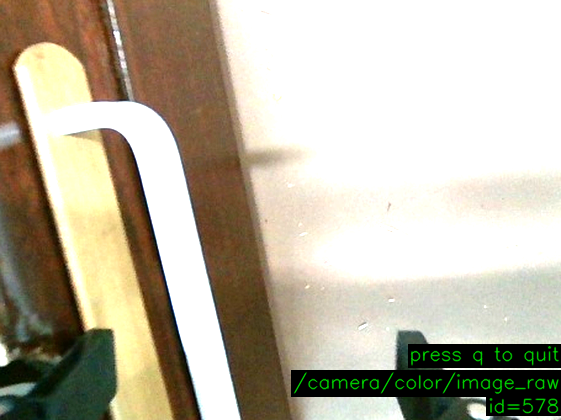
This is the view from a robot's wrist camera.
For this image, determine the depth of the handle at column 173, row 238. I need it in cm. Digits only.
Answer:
15.0
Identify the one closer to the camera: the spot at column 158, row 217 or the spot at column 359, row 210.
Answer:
spot at column 158, row 217
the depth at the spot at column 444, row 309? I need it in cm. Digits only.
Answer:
28.7
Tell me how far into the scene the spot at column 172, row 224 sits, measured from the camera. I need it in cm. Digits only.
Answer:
14.9
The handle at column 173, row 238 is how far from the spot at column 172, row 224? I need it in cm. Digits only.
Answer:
0.4
